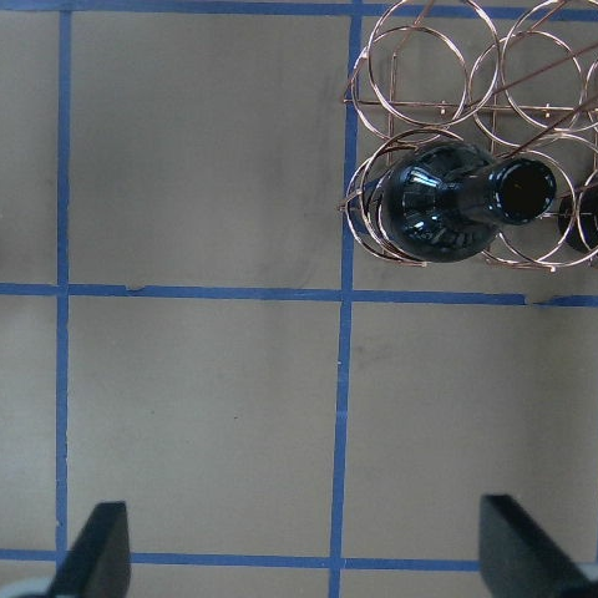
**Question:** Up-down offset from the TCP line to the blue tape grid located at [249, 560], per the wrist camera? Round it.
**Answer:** Down by 21 centimetres.

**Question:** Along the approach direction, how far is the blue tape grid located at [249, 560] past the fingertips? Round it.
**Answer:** 34 centimetres.

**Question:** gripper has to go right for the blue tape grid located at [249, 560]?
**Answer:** No.

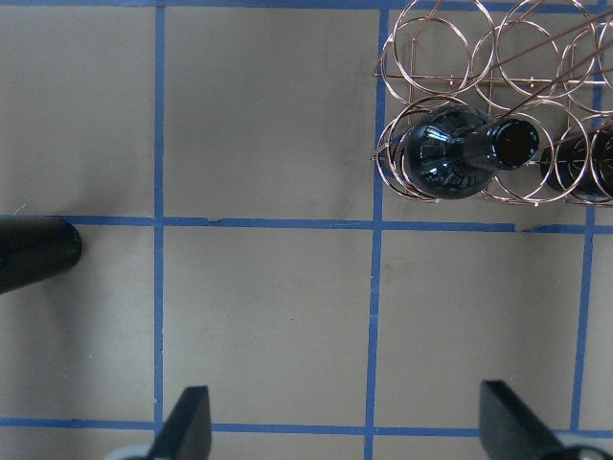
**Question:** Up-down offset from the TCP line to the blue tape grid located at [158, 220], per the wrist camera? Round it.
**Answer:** Up by 4 centimetres.

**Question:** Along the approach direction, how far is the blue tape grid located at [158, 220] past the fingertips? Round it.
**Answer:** 34 centimetres.

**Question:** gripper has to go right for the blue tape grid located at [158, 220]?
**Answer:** No.

